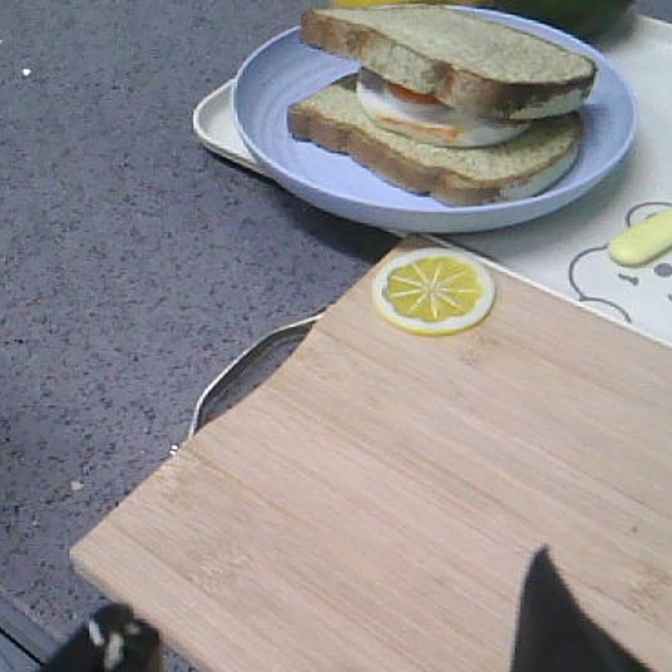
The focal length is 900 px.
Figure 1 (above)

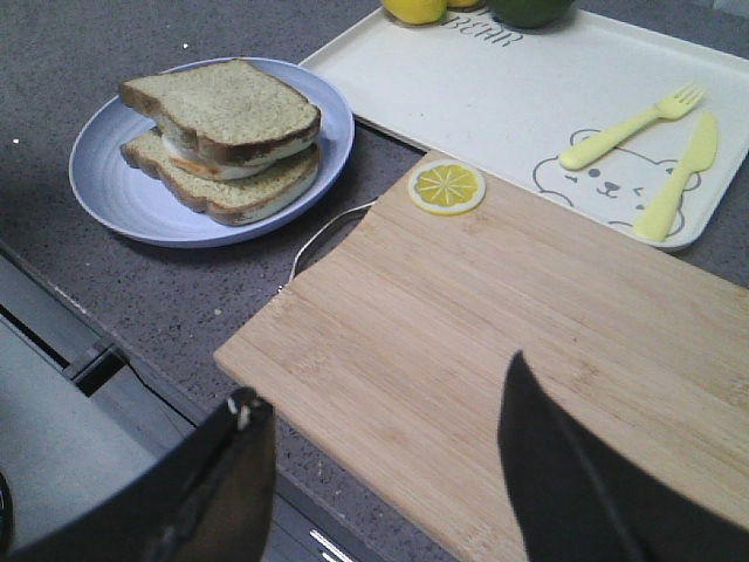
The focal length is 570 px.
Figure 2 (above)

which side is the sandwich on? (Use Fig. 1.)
right

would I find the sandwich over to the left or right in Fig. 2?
left

